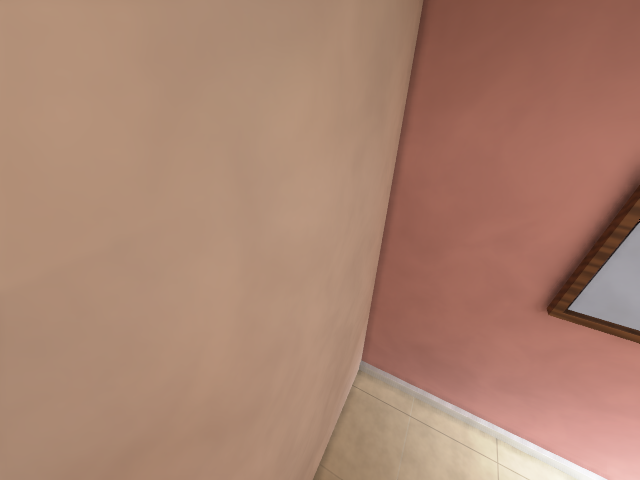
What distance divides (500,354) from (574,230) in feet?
2.910

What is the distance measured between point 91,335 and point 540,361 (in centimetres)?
199.8

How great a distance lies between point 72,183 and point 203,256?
0.524 feet

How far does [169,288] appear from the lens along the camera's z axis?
0.306m

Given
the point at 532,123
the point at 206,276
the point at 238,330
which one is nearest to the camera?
the point at 206,276

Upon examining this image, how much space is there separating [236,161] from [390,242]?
1.299 metres

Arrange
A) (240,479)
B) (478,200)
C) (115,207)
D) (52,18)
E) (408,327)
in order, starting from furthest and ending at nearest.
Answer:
(408,327), (478,200), (240,479), (115,207), (52,18)

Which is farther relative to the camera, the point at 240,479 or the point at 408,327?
the point at 408,327

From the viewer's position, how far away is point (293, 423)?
3.038 feet

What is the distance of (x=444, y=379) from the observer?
1879 millimetres

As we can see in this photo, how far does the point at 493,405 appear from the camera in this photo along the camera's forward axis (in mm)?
1770

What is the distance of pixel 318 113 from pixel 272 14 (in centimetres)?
18.4

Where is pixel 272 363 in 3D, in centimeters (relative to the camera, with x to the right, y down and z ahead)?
(-11.9, 31.0, 62.5)

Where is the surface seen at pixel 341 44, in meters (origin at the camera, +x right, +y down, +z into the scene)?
(0.044, -0.398, 0.506)

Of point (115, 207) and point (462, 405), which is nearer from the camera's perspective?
point (115, 207)

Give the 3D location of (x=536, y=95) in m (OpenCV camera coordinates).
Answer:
(0.796, -0.531, 0.915)

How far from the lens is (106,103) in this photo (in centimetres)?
20.6

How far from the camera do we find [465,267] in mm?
1368

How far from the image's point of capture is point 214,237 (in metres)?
0.348

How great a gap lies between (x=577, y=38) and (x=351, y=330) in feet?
4.910

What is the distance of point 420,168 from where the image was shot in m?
1.229

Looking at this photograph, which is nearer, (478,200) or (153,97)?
(153,97)

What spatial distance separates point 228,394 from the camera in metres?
0.486
